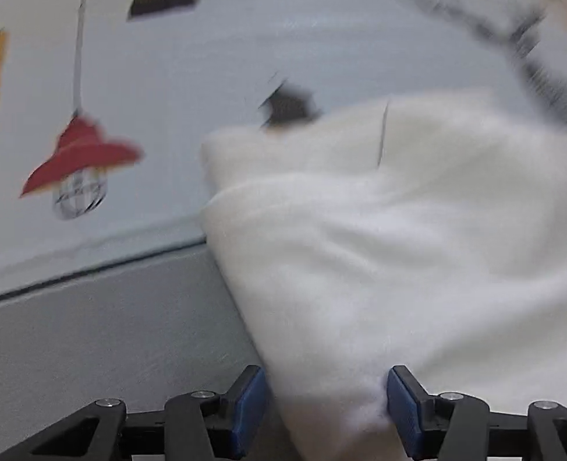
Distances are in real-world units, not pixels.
> Report the point-to-point distance between the spot at pixel (469, 322) and the spot at pixel (446, 345).
approx. 1.5 cm
> Give a pixel on a folded white garment, and its distance along the optical axis in centimetres. (Use "absent" if it's out of view.)
(445, 255), 18.2 cm
> What's the depth of the spot at pixel (142, 134) in this frame?
approx. 25.4 cm
